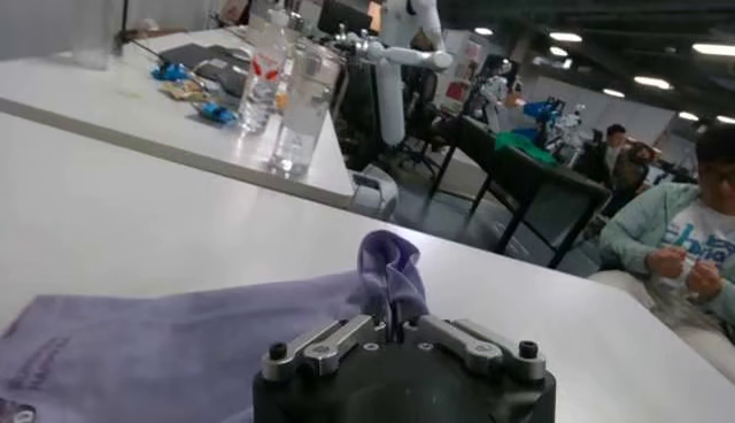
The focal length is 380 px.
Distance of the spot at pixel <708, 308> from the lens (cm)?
approximately 130.4 centimeters
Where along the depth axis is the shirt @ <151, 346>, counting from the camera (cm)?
approximately 26.2 centimeters
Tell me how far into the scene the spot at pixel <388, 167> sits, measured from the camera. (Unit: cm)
approximately 378.5 centimeters
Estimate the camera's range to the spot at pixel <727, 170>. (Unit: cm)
approximately 130.6 centimeters
